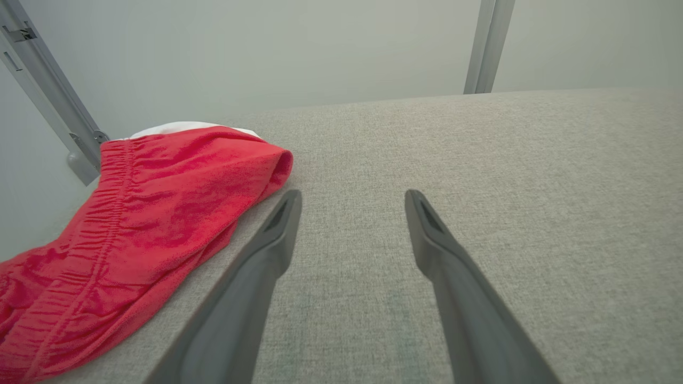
1. Tell me how far into the scene the surface at column 543, row 173 sits, measured from the camera. (in inches) A rough figure will do.
approx. 8 in
2. Q: distance between the surface at column 598, row 372 and the surface at column 288, row 42, in inches? A rough figure will do.
approx. 26 in
3. From the camera's point of view, is the surface at column 509, row 96 more than 30 in away? Answer yes or no.
no
4. Determine whether the surface at column 533, row 138 is positioned farther from the camera than the surface at column 292, row 58. Answer yes or no.
no
5. Say the depth of the surface at column 77, row 300. (in inches) A rough figure will do.
approx. 5 in
6. Using depth, how far is the surface at column 292, row 58 from the surface at column 77, row 300, in inches? A rough figure will do.
approx. 23 in
7. What distance separates the surface at column 598, row 372 from the camera, in inches? A rough figure will do.
approx. 4 in
8. Measure the surface at column 543, row 173 to the surface at column 509, row 96, straight line. (in inches) A rough figure will do.
approx. 7 in
